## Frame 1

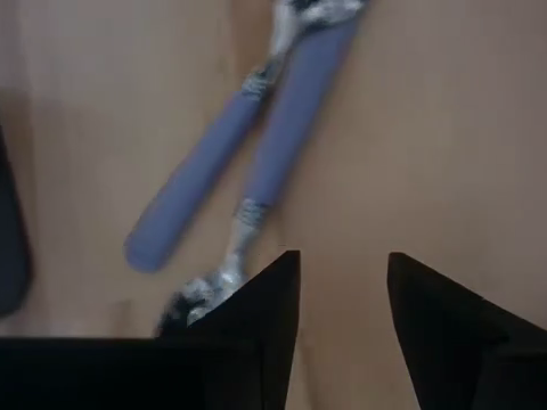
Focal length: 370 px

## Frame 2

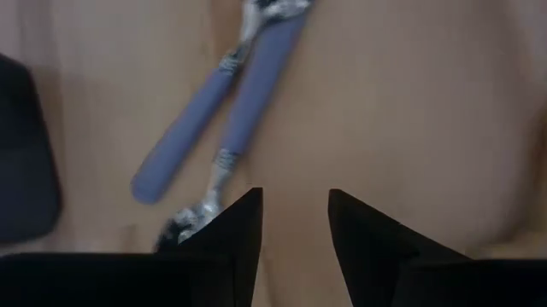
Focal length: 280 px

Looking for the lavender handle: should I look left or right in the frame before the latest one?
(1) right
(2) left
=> (2)
